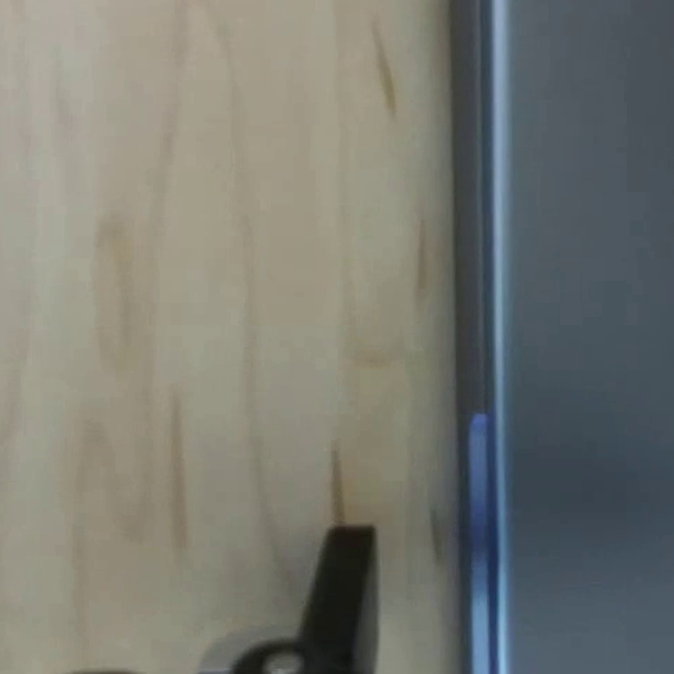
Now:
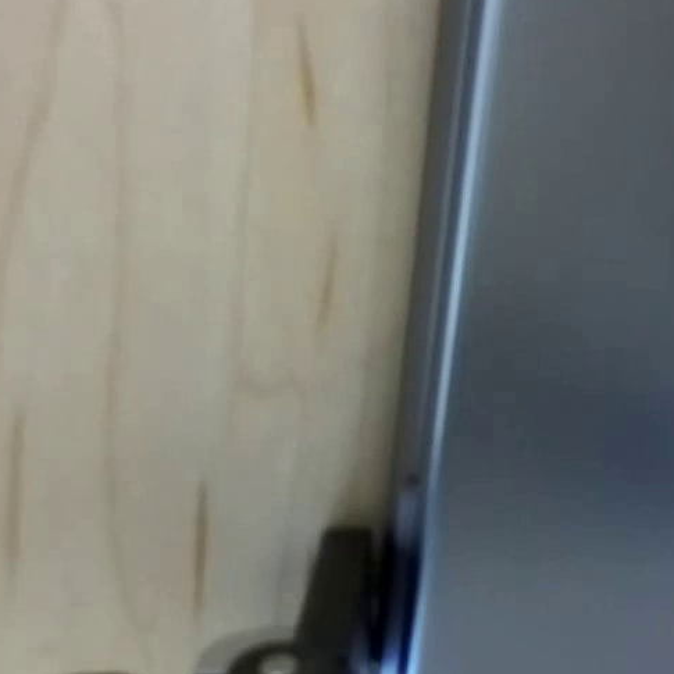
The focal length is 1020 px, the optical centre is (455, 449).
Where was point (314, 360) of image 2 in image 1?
[418, 329]
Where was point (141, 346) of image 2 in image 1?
[271, 329]
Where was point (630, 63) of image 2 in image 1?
[658, 31]
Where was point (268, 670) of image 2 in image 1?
on the gripper
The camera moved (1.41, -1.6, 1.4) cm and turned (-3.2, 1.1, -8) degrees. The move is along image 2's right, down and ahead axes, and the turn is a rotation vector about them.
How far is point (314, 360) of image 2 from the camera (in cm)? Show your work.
Match in image 1: (418, 329)
Lens distortion: small
Without the rotation = (418, 329) rotated by (3.2, -1.1, 8) degrees = (419, 265)
Parallax in x = 419 - 314 = 105 px
Pixels from centre = 419 - 455 = -36 px
Depth = (focal length * move right - pixels from centre * move ahead) / parallax = (1020 * 1.41 - (-36) * 1.4) / 105 = (1438.2 - (-50.4)) / 105 = 1488.6 / 105 = 14.2 cm
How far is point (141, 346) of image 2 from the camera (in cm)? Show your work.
Match in image 1: (271, 329)
Lens distortion: small
Without the rotation = (271, 329) rotated by (3.2, -1.1, 8) degrees = (272, 244)
Parallax in x = 272 - 141 = 131 px
Pixels from centre = 272 - 455 = -183 px
Depth = (focal length * move right - pixels from centre * move ahead) / parallax = (1020 * 1.41 - (-183) * 1.4) / 131 = (1438.2 - (-256.2)) / 131 = 1694.4 / 131 = 12.9 cm
